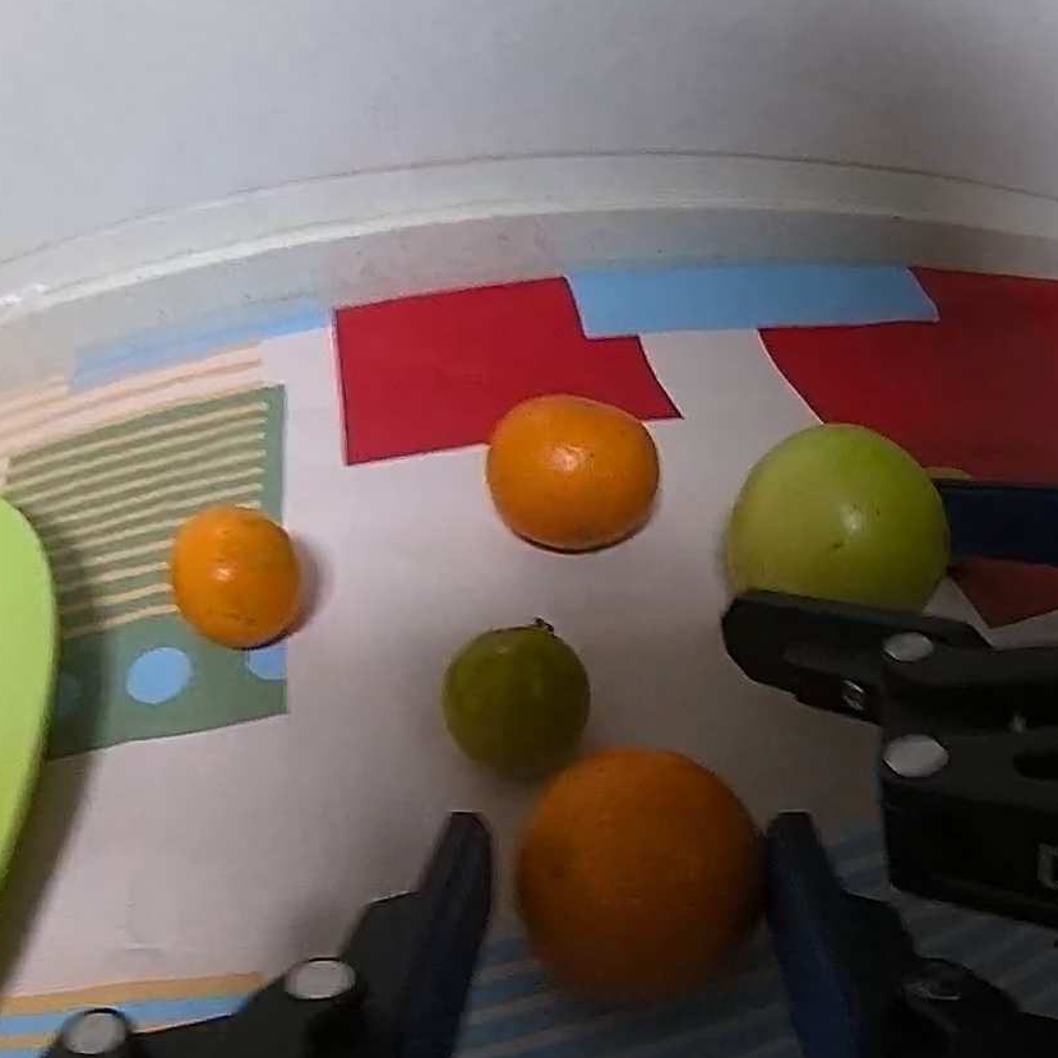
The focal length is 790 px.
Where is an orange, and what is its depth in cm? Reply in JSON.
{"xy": [638, 892], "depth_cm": 10.3}
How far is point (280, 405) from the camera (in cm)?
22.9
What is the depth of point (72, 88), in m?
0.170
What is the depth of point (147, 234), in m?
0.223
